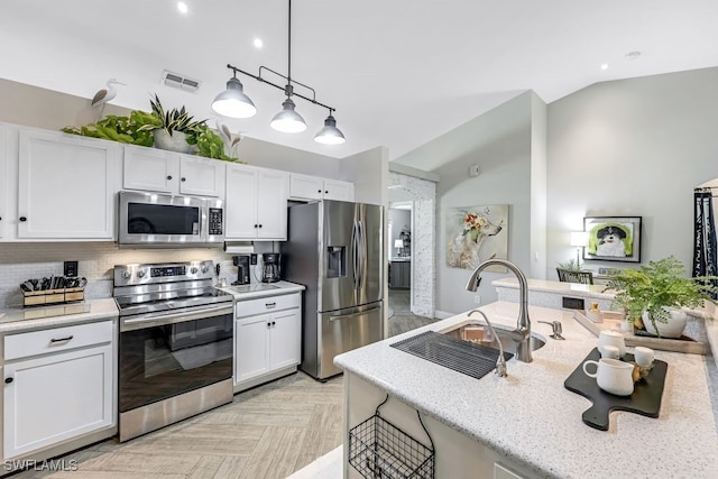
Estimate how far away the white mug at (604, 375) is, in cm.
97.6
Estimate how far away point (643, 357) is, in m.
1.127
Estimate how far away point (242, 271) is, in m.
3.188
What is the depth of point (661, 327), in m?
1.449
